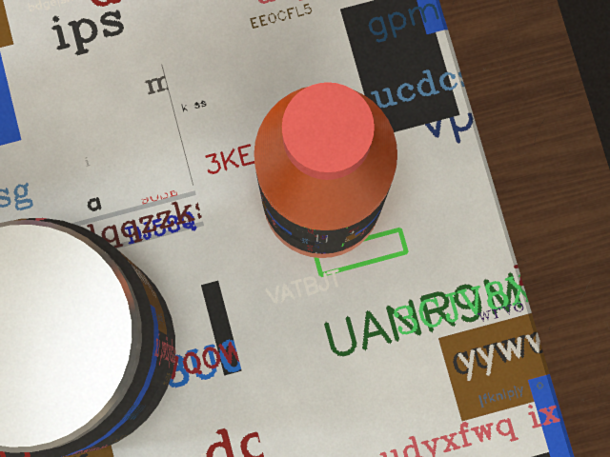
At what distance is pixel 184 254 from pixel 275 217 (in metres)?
0.076

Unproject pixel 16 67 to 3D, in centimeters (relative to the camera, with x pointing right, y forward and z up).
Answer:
(-12.8, 55.3, 7.2)

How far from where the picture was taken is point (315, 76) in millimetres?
553

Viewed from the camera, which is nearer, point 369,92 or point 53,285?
point 53,285

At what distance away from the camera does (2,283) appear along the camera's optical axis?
43.6 cm

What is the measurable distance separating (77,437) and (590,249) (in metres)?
0.991

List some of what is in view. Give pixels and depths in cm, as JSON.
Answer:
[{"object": "bottle", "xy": [324, 168], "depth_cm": 40.4}]

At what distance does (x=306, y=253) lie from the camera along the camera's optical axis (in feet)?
1.751

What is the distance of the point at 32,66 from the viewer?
553 millimetres

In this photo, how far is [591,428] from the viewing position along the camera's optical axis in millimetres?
1318

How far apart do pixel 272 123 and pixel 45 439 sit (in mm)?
135

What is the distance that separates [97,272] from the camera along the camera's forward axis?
1.433ft

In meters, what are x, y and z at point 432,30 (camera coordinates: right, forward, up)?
(0.057, 0.556, 0.088)

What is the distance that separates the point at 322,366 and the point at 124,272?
4.60 inches

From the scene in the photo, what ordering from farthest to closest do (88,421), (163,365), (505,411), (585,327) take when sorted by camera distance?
(585,327) → (505,411) → (163,365) → (88,421)

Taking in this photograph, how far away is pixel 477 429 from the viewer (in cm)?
53.0

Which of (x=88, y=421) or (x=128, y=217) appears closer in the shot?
(x=88, y=421)

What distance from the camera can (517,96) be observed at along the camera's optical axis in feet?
4.497
